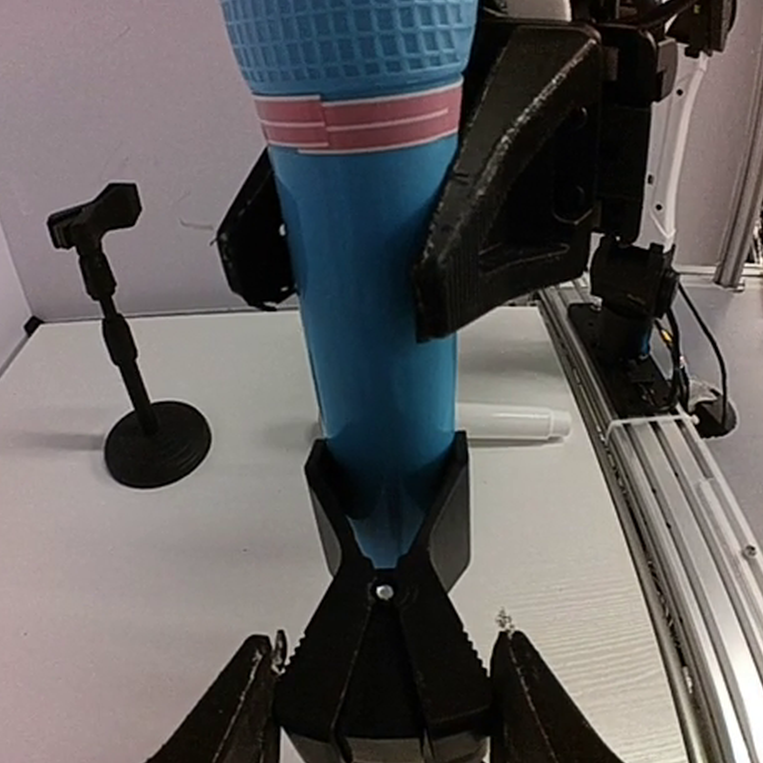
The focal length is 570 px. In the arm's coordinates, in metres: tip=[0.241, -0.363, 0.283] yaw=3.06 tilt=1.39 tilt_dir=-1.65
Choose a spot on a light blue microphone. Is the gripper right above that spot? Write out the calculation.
Light blue microphone: at (375, 347)
Going straight down, the gripper lands at: (384, 663)
Offset right in the image ≈ 0.001 m
Offset up in the image ≈ 0.041 m
Image right, in the arm's axes = (cos(yaw), sin(yaw)) = (cos(3.06), sin(3.06)) = (-0.997, 0.082)
Image up, in the arm's axes = (-sin(yaw), cos(yaw)) = (-0.082, -0.997)
Move = offset right × image right + offset up × image up = 0.001 × (-0.997, 0.082) + 0.041 × (-0.082, -0.997) = (-0.004, -0.041) m
Goal = tip + move = (0.241, -0.363) + (-0.004, -0.041) = (0.237, -0.404) m
Distance to move = √((-0.004)² + (-0.041)²) = 0.041 m
Lined up (within 0.02 m)? 0.041 ≥ 0.02, so no
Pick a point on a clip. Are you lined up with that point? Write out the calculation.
Clip: at (115, 209)
Going straight down, the gripper lands at: (384, 663)
Offset right in the image ≈ -0.210 m
Offset up in the image ≈ 0.352 m
Image right, in the arm's axes = (cos(yaw), sin(yaw)) = (cos(3.06), sin(3.06)) = (-0.997, 0.082)
Image up, in the arm's axes = (-sin(yaw), cos(yaw)) = (-0.082, -0.997)
Move = offset right × image right + offset up × image up = -0.210 × (-0.997, 0.082) + 0.352 × (-0.082, -0.997) = (0.181, -0.368) m
Goal = tip + move = (0.241, -0.363) + (0.181, -0.368) = (0.422, -0.731) m
Distance to move = √(0.181² + (-0.368)²) = 0.410 m
Lined up (within 0.02 m)? 0.410 ≥ 0.02, so no
